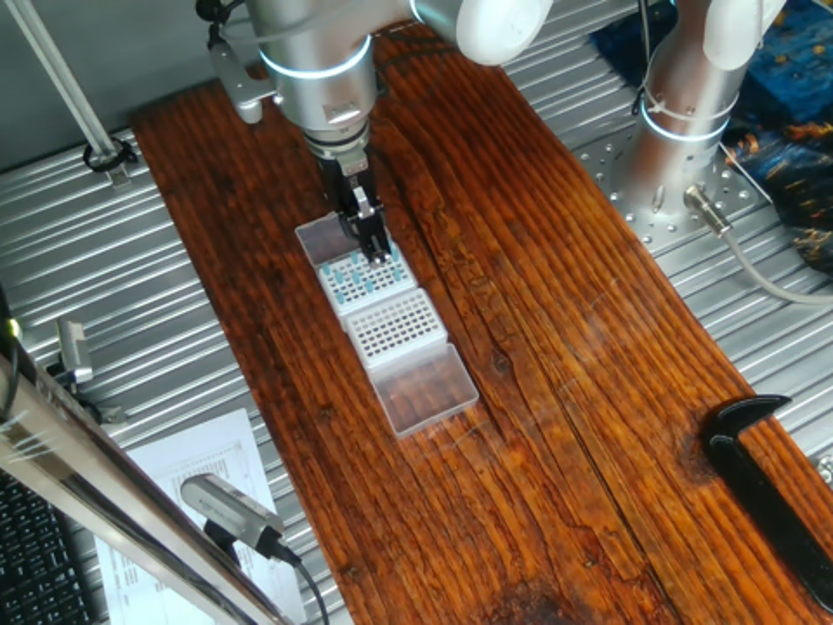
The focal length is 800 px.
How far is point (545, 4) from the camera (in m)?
0.677
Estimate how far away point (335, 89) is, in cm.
73.0
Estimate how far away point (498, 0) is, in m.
0.636
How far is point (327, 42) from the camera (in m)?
0.683
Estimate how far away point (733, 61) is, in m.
0.994
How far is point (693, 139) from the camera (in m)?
1.108
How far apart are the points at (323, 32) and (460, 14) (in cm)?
11.9
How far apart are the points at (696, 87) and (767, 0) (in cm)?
13.7
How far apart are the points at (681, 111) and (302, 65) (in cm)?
56.0
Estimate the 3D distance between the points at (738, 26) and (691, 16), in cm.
5.6
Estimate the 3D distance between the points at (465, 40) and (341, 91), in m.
0.141
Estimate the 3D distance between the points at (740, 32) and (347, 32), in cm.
49.4
